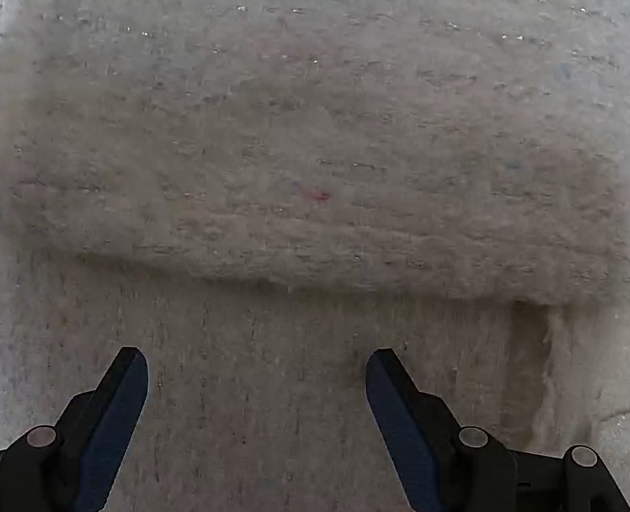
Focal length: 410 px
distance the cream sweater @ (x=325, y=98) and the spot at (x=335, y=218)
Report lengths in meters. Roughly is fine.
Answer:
0.04 meters
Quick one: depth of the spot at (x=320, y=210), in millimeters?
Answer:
124 millimeters
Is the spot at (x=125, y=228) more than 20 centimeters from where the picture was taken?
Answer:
no
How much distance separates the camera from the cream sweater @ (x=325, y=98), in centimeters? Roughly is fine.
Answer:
12 centimeters
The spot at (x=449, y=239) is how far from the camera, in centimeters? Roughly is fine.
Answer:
13 centimeters
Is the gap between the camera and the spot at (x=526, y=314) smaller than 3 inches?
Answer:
no
